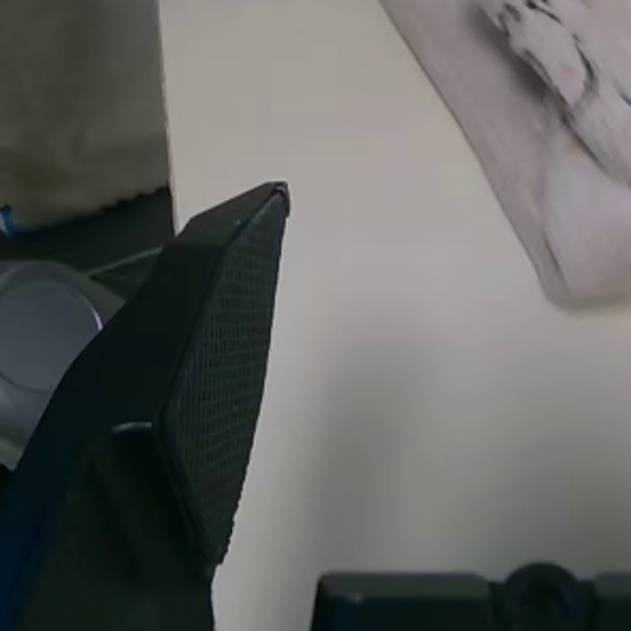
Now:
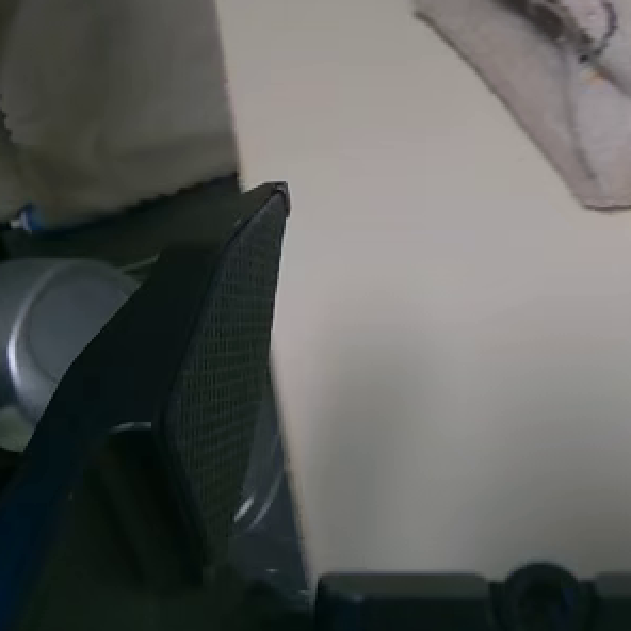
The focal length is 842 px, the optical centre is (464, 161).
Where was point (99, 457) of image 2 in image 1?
on the gripper
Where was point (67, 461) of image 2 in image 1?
on the gripper
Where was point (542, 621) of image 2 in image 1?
on the gripper
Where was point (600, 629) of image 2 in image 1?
on the gripper
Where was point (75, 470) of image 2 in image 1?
on the gripper
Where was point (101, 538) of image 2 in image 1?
on the gripper
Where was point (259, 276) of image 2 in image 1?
on the gripper
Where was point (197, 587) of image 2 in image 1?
on the gripper
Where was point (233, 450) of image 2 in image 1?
on the gripper
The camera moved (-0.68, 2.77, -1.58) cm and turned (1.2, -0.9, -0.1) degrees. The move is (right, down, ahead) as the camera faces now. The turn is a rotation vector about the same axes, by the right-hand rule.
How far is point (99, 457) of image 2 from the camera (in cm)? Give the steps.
Same point in image 1: it moves with the camera, so can't triangulate
Estimated depth: about 7.3 cm
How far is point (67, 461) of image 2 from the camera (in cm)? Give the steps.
Same point in image 1: it moves with the camera, so can't triangulate
Estimated depth: about 7.2 cm
